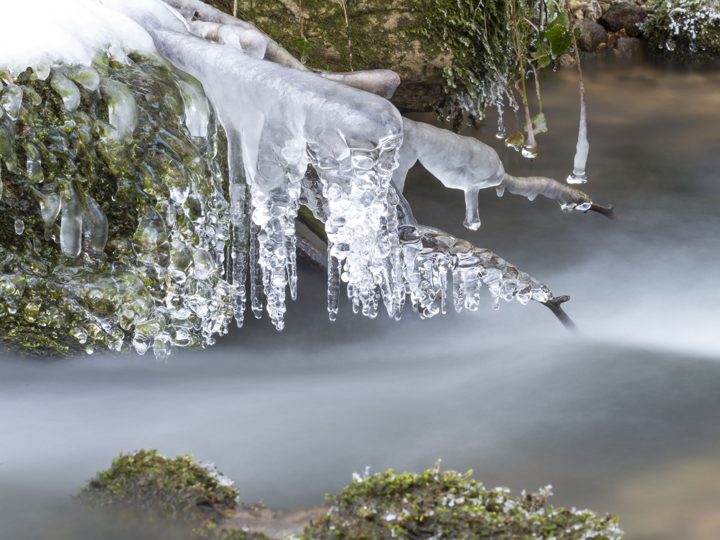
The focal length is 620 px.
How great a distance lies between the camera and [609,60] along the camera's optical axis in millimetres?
7976

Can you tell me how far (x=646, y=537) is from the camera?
180 centimetres

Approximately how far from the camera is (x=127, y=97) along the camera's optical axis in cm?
231

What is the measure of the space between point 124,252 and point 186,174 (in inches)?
15.9

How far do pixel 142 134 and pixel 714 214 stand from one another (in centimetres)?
382

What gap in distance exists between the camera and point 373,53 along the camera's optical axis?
151 inches

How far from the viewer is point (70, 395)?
2.76m

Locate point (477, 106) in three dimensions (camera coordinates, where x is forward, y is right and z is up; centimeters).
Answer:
(417, 79, 110)

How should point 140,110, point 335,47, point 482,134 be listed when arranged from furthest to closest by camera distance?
point 482,134, point 335,47, point 140,110

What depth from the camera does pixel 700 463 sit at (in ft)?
7.22

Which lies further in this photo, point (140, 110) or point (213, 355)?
point (213, 355)

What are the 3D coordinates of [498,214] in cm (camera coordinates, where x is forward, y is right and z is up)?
(458, 102, 41)

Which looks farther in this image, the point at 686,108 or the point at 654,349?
the point at 686,108

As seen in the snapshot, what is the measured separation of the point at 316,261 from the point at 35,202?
1717 millimetres

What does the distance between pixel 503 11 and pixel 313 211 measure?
7.04 ft

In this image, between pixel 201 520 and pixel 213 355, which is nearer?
pixel 201 520

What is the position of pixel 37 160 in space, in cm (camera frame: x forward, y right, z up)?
(224, -118, 40)

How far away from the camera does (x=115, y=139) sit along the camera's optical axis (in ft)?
7.56

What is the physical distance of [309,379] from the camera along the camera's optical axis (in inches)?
118

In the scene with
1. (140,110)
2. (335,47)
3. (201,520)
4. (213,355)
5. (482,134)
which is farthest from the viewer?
(482,134)

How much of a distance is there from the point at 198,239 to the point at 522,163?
381 cm

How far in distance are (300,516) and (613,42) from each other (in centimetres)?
838

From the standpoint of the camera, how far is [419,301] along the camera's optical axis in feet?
9.51
